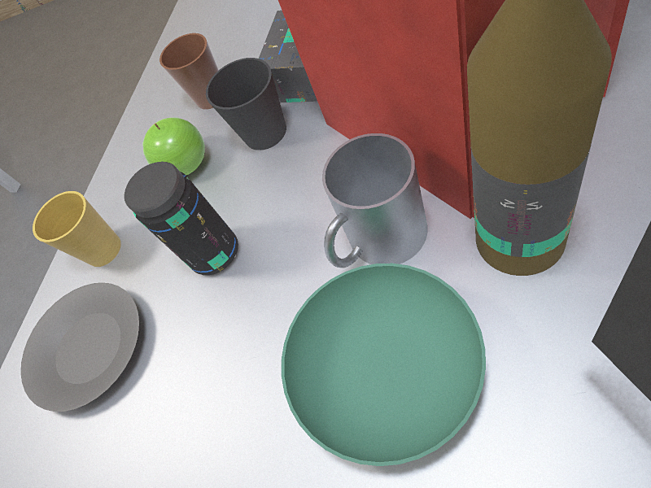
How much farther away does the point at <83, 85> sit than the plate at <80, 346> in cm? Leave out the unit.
152.7
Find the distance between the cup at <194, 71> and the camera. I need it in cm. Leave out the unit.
69.8
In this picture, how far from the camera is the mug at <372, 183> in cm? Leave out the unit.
56.4
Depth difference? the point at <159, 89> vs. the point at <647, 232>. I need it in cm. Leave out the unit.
58.0
